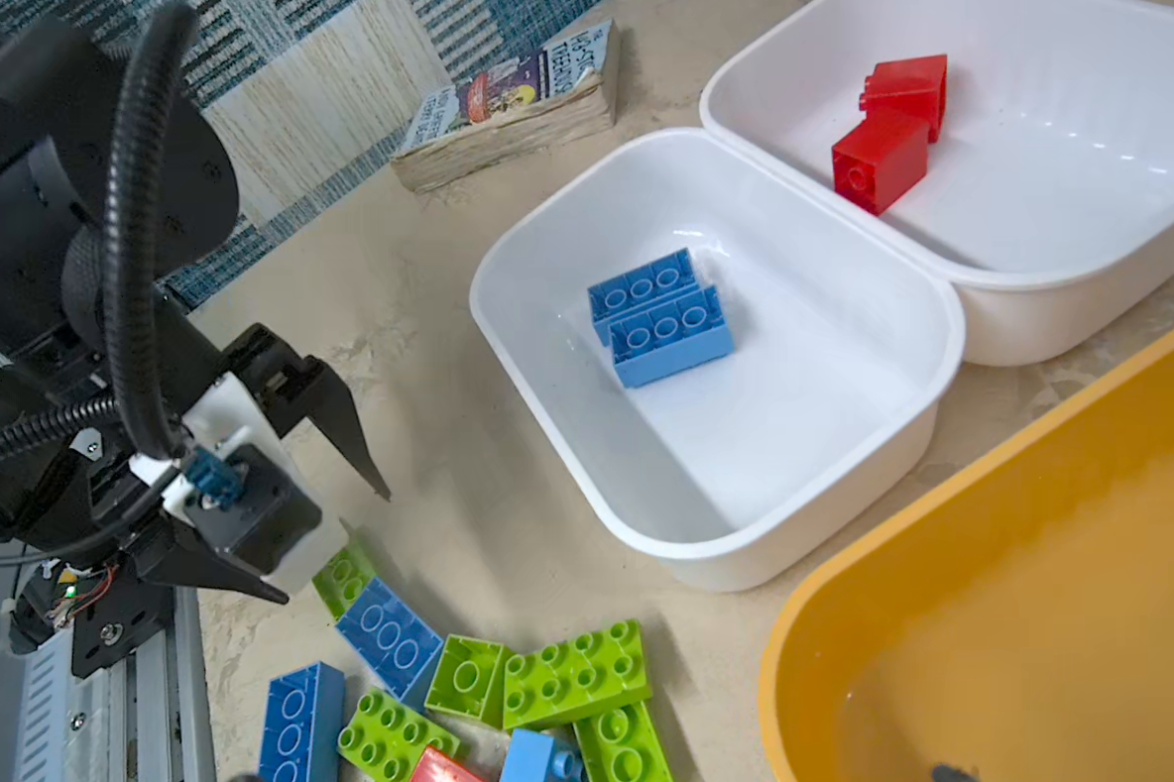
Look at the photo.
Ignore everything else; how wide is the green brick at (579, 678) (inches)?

About 1.2 in

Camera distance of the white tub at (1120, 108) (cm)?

About 32.5 cm

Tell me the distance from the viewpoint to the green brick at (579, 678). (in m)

About 0.276 m

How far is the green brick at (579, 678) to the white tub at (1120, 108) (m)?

About 0.360 m

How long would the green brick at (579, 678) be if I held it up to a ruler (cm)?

About 6.3 cm

